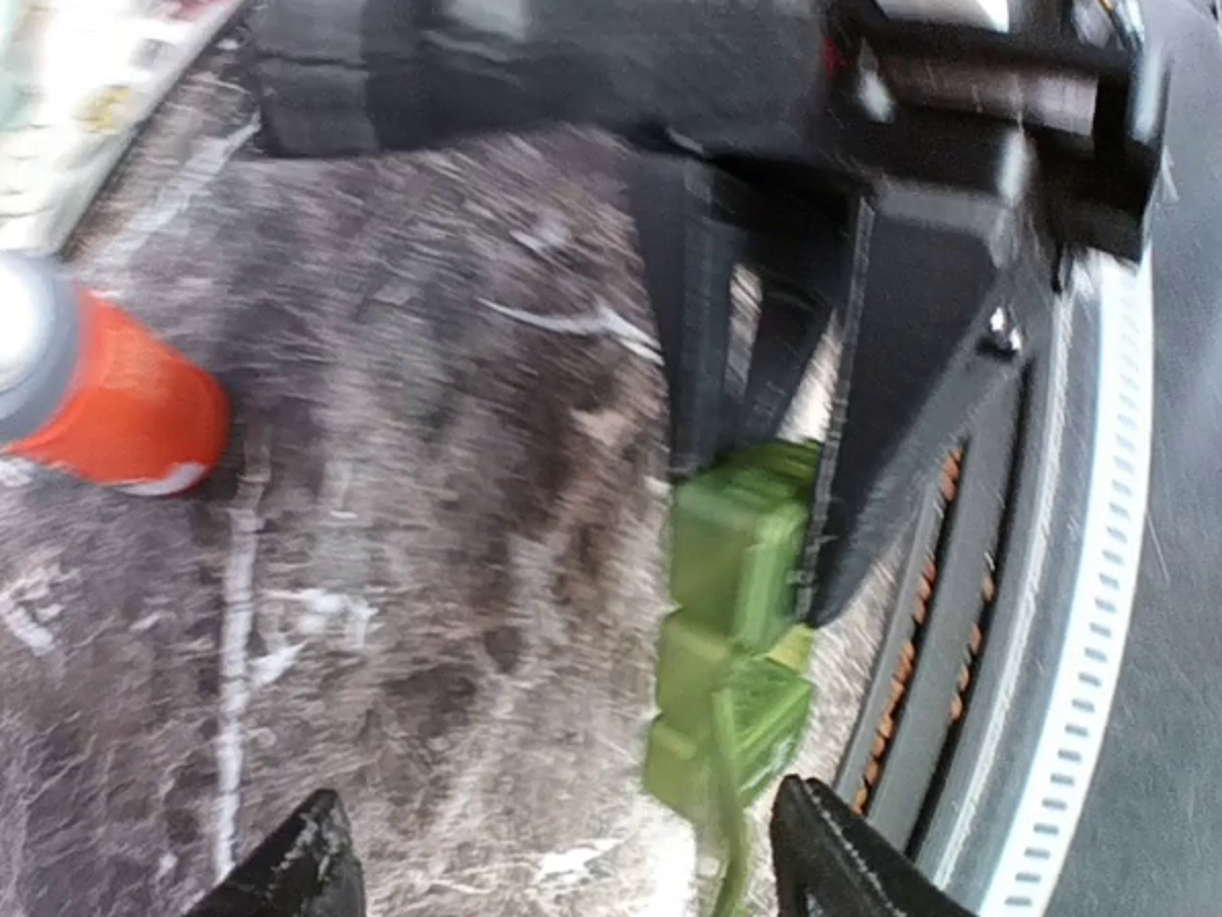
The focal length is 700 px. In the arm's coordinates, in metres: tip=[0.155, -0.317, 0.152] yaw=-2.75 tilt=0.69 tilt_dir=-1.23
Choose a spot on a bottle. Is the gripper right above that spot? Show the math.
Bottle: at (35, 361)
Where the gripper would land: (550, 723)
Error right in the image ≈ -0.128 m
Error up in the image ≈ 0.088 m
Image right, in the arm's axes = (cos(yaw), sin(yaw)) = (cos(-2.75), sin(-2.75)) = (-0.924, -0.382)
Image up, in the arm's axes = (-sin(yaw), cos(yaw)) = (0.382, -0.924)
Move = error right * image right + error up * image up = -0.128 * (-0.924, -0.382) + 0.088 * (0.382, -0.924) = (0.152, -0.032) m
Goal = tip + move = (0.155, -0.317) + (0.152, -0.032) = (0.307, -0.349) m
Length of the move = sqrt(0.152^2 + (-0.032)^2) = 0.155 m
Lined up (within 0.02 m)? 0.155 >= 0.02, so no
